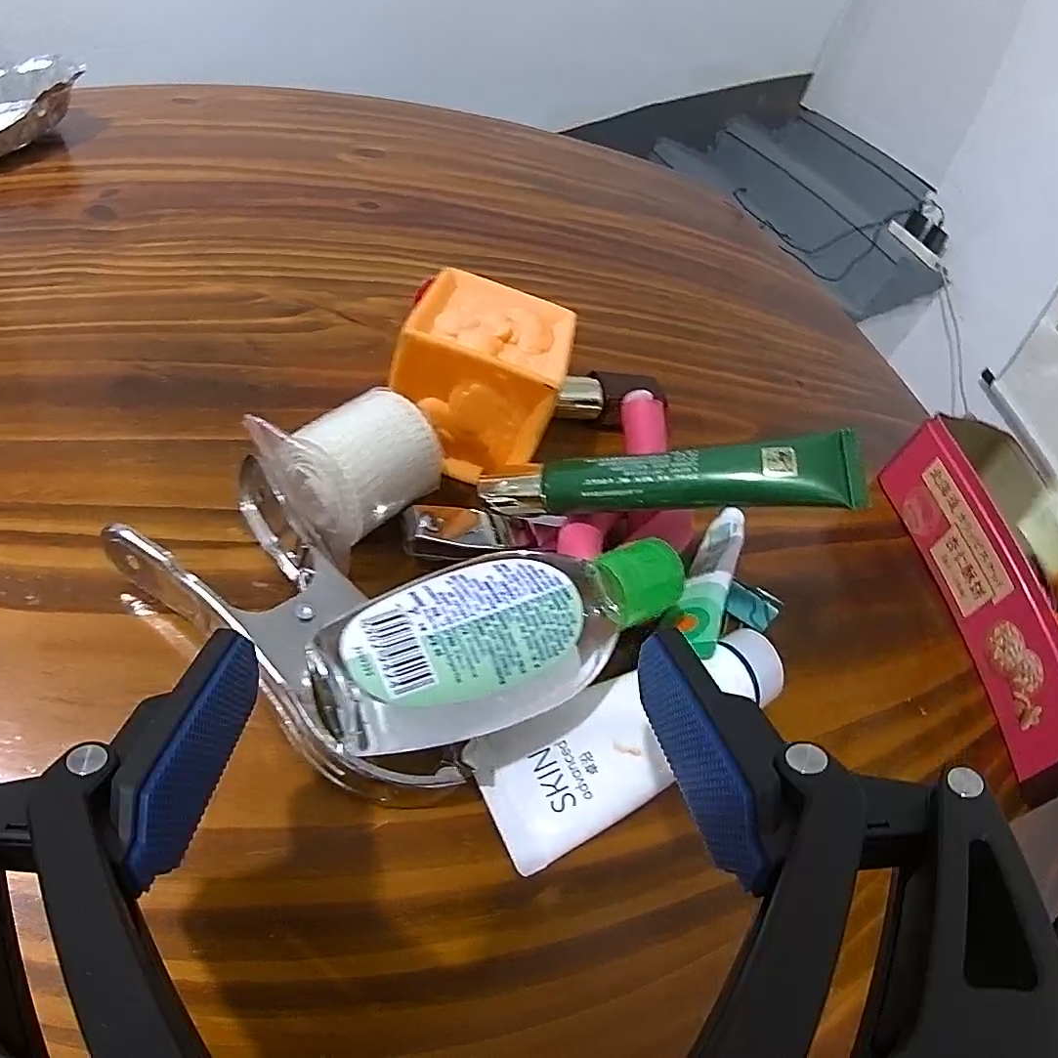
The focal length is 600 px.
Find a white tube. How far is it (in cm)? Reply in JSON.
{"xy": [564, 776], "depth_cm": 14.7}
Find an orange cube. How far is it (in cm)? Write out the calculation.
Position in the image: (487, 373)
Endpoints: (392, 349), (554, 408)
Apparent span = sqrt((554 - 392)**2 + (408 - 349)**2) = 172 px
Physical span ~ 5.5 cm
Distance = focal length * physical span / apparent span = 600 * 5.5 / 172 = 19.2 cm
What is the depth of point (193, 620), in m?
0.153
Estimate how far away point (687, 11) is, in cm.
133.1
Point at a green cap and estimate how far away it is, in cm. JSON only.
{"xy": [644, 580], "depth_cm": 15.7}
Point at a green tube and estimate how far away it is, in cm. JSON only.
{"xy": [691, 477], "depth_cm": 16.8}
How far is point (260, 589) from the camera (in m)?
0.172
